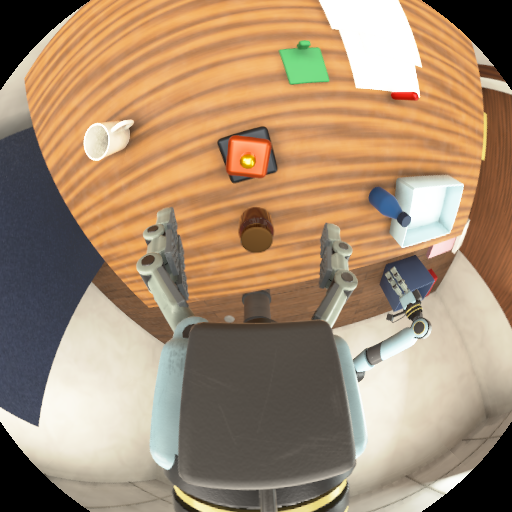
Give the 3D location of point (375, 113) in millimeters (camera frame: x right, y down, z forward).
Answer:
(281, -336, 273)

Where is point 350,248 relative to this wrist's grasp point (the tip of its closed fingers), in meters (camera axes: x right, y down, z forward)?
(0.069, 0.016, -0.028)

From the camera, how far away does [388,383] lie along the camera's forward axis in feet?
5.27

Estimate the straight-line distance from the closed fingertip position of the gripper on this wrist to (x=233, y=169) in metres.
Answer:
0.25

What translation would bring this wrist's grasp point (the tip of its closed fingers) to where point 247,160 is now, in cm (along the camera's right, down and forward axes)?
(-1.1, -14.3, 14.1)

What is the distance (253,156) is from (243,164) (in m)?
0.02

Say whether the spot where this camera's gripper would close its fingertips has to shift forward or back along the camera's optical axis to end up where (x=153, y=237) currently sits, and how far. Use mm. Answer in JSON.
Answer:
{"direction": "back", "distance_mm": 46}

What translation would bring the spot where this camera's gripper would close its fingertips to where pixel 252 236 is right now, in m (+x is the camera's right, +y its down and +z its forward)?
(-0.004, -0.021, 0.251)

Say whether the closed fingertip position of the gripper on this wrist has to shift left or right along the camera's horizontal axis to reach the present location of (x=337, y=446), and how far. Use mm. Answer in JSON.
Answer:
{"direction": "right", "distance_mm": 18}

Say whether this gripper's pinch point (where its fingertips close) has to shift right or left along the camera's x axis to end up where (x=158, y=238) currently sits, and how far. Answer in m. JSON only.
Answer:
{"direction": "left", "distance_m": 0.054}

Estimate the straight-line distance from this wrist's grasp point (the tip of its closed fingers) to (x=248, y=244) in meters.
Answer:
0.27

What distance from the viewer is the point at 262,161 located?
327 mm

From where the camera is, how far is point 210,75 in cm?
23.5

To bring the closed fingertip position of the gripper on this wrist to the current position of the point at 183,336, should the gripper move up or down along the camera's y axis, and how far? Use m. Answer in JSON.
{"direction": "down", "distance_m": 0.048}

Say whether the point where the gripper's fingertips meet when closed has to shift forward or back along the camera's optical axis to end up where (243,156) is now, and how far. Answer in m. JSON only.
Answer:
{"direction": "forward", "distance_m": 0.141}

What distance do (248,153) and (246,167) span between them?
26 millimetres

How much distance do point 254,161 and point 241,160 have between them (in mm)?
23

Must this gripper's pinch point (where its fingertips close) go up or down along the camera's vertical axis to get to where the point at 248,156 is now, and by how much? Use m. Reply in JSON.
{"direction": "up", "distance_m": 0.150}

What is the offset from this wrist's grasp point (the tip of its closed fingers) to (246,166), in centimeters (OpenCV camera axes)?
(-1.3, -13.5, 14.9)

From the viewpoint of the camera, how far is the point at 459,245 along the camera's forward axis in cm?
138.1
